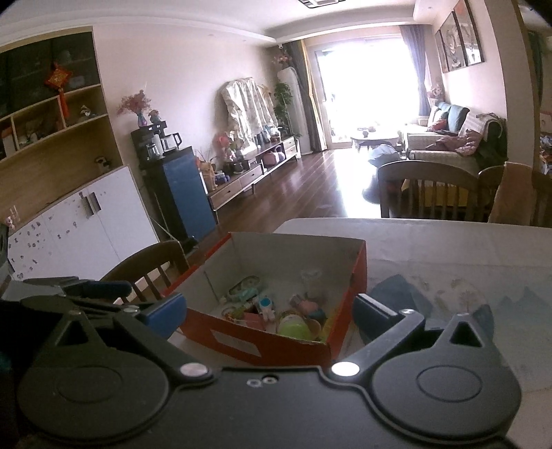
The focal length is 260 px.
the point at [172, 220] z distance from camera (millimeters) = 2302
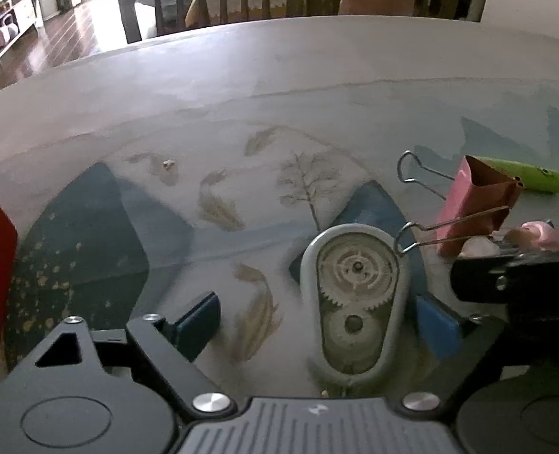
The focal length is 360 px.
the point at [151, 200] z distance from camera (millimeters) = 210
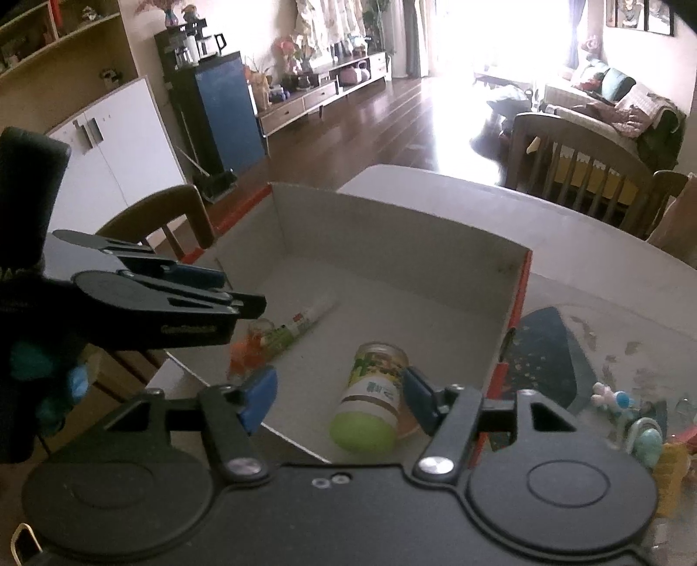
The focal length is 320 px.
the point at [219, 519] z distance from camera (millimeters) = 43
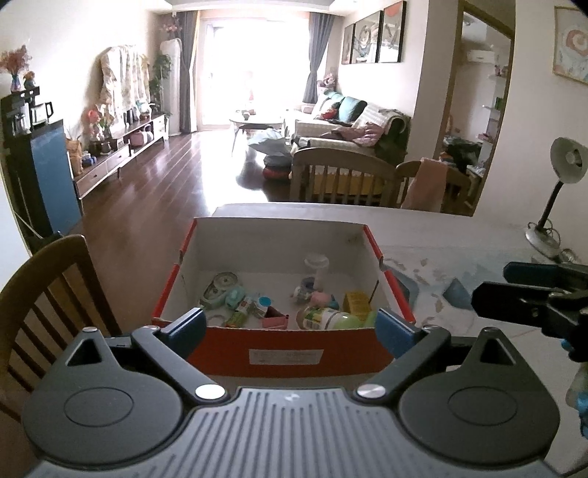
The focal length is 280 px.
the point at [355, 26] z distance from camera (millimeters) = 2838
